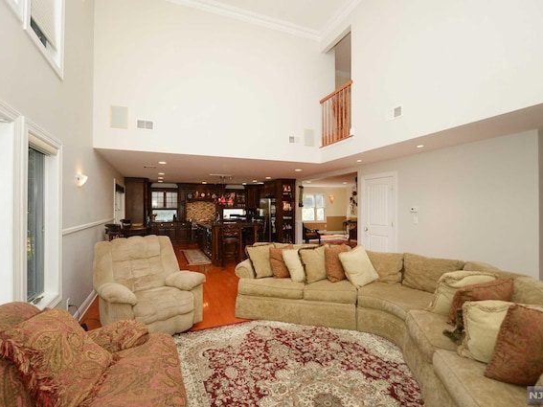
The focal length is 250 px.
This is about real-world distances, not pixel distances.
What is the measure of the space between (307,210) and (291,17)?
968 centimetres

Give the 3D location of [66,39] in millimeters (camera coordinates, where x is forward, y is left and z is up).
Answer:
(2809, 2317, 1850)

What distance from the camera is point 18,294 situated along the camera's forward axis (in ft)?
6.07

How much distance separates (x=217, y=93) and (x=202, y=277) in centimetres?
357

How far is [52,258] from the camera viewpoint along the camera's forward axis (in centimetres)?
259

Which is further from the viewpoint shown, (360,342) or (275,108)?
(275,108)

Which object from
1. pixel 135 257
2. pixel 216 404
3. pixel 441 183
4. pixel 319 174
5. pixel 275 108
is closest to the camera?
pixel 216 404

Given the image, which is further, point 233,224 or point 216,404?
point 233,224

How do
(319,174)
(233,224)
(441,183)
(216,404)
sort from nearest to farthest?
(216,404)
(441,183)
(233,224)
(319,174)

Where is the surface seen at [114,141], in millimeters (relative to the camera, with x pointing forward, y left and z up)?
(4216, 2653, 1052)

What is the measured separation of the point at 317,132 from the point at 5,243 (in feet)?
17.5

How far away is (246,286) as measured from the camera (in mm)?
3273

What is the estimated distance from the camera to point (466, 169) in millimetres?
4040

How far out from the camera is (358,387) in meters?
2.05

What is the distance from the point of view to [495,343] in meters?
1.50

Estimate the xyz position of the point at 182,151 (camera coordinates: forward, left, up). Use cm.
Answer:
(470, 167, 97)

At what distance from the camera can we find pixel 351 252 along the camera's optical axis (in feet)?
10.9

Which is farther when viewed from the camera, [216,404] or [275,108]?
[275,108]

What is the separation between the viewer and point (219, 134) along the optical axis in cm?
492

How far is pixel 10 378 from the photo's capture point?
0.99 meters

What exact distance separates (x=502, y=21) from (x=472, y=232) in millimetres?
2715

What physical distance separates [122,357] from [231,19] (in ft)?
19.3

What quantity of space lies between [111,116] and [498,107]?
5264 millimetres
